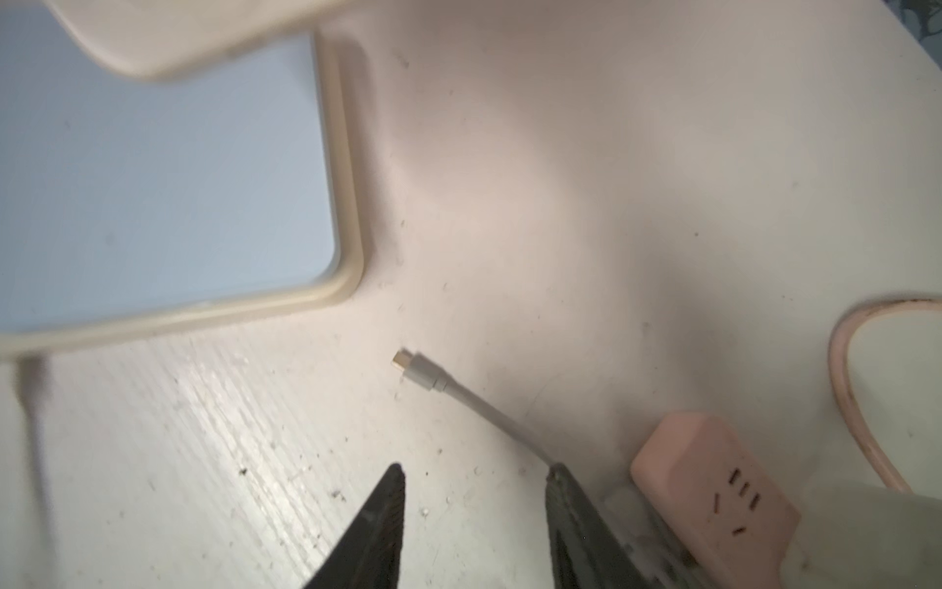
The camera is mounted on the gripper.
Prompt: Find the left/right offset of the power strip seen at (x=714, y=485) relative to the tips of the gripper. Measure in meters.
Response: Right by 0.105 m

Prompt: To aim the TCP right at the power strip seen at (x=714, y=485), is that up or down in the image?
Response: Down

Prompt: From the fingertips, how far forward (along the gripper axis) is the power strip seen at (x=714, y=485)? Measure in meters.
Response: 0.032 m

